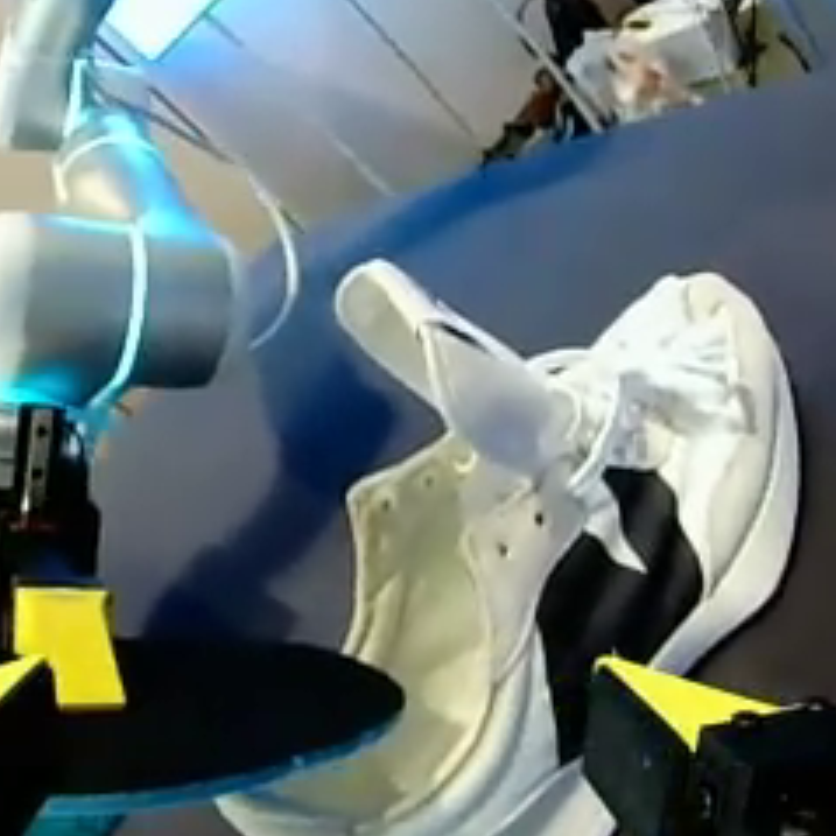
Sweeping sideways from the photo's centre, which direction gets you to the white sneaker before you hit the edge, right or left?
right

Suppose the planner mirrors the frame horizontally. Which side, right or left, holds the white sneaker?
left

